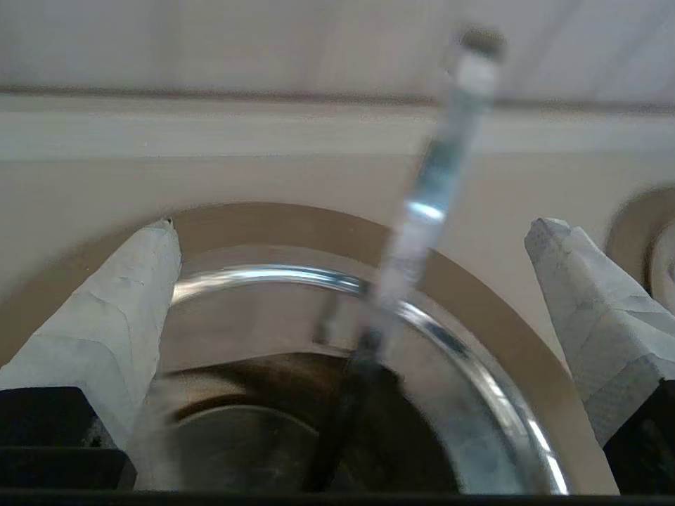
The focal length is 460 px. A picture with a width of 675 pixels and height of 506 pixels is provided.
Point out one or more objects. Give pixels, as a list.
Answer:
- handle (426,197)

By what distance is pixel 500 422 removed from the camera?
0.741 feet

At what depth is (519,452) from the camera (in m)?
0.218

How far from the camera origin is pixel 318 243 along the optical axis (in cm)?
26.1

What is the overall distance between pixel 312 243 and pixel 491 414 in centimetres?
12.8

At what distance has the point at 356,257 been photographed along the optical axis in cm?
26.1

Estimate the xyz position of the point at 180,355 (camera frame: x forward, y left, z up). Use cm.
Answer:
(20.8, 7.3, -4.8)

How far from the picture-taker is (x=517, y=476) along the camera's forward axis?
0.213 metres

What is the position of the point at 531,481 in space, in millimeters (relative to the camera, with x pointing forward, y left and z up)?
(211, -89, -105)

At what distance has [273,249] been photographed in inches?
9.79

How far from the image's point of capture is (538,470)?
8.41 inches

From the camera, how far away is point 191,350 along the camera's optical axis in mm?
211
